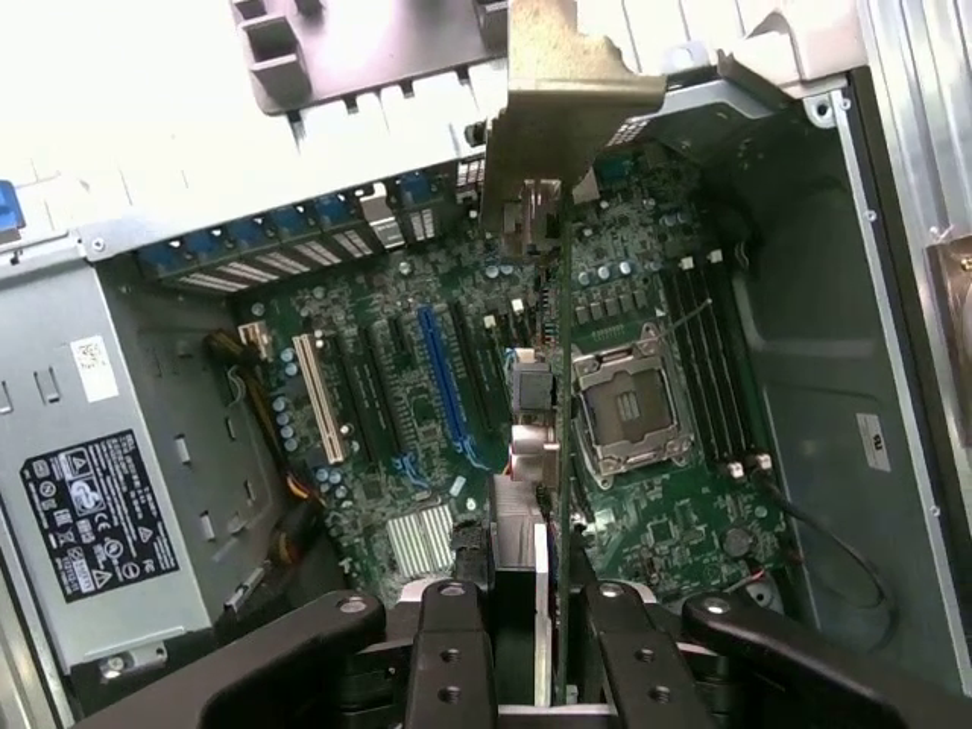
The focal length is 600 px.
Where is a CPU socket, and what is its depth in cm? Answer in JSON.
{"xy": [632, 424], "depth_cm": 40.8}
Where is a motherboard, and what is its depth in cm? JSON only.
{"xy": [389, 350], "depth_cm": 39.9}
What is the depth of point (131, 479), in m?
0.252
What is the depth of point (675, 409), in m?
0.409
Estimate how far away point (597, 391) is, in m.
0.406
